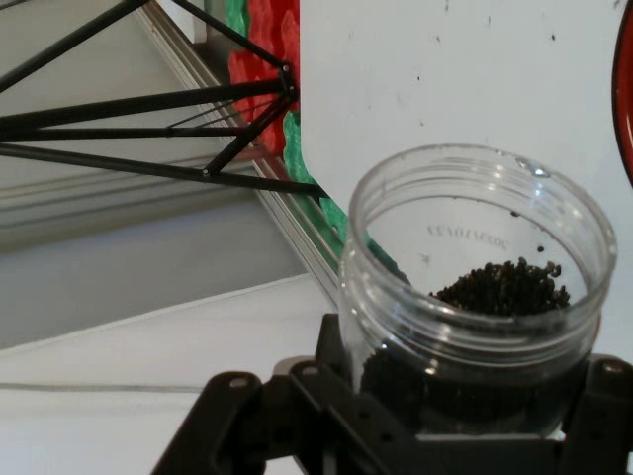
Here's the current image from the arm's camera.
Could you estimate how far pixel (x=610, y=286) is from the camera?
(1) 51.3 cm (2) 35.3 cm

2

what is distance of pixel (x=117, y=347) to the camera
(1) 81.2 cm (2) 37.9 cm

1

How far does the camera sit from pixel (x=440, y=129)?
(1) 48.1 cm (2) 26.0 cm

1

What's the as-the-crow-flies distance from pixel (x=283, y=403) to pixel (x=546, y=51)?
(1) 126.0 cm (2) 30.5 cm (3) 78.5 cm (4) 48.9 cm

2

